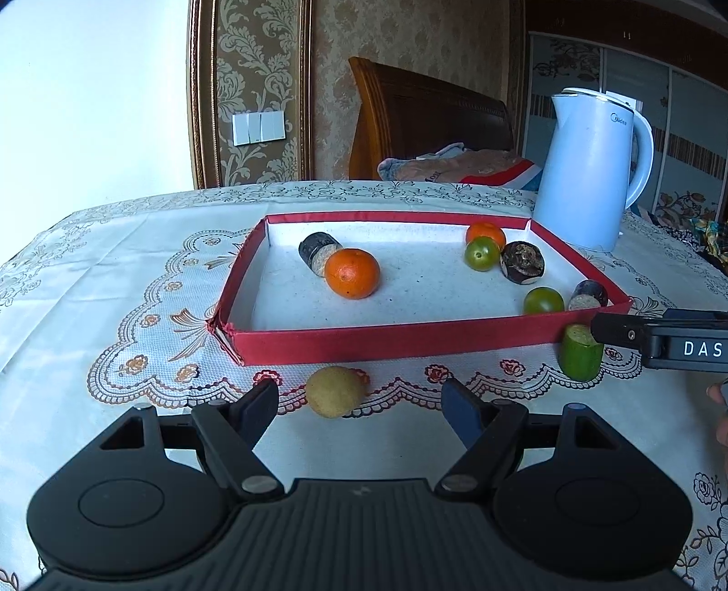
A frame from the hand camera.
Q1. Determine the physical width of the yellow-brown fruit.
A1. 0.034 metres

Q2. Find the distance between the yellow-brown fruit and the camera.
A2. 0.168 metres

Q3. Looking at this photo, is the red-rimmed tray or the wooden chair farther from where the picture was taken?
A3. The wooden chair

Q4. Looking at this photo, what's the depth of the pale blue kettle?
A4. 0.369 metres

